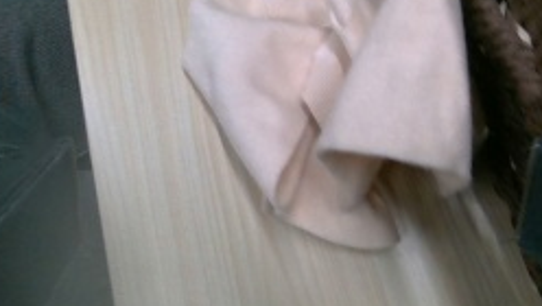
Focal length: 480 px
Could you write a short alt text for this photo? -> A crumpled piece of pale pink fabric lies on a light wood-grain surface.
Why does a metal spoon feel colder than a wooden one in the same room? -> Metal conducts heat away from your hand faster than wood does, so it feels colder.
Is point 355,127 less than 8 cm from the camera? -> no
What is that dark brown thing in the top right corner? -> Something brown with a rough, woven-looking texture
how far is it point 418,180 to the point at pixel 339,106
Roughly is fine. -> 7 cm
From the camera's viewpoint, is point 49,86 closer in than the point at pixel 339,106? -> no
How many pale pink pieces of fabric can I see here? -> There appears to be one.
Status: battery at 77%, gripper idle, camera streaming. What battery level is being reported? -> The battery is at 77%.
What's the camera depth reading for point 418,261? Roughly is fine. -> 18 cm
